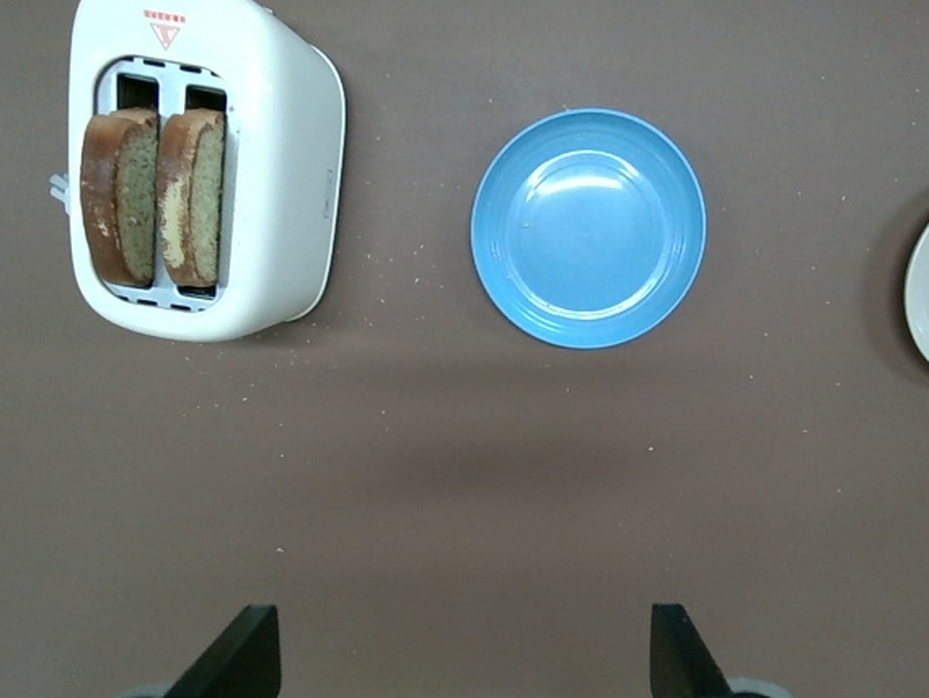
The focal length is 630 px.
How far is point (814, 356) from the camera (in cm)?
58.1
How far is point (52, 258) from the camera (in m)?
0.561
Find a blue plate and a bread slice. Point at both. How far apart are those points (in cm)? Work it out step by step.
Blue plate: at (590, 204), depth ~ 54.4 cm
Bread slice: at (196, 134), depth ~ 35.4 cm
Offset in the image plane ~ 24.8 cm
Depth offset = 54.4 - 35.4 = 19.0 cm
Total distance = sqrt(offset in the image plane**2 + depth offset**2) = sqrt(24.8**2 + 19.0**2) = 31.2 cm
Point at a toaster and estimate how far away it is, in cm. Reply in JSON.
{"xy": [173, 46], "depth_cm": 37.3}
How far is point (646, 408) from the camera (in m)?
0.595
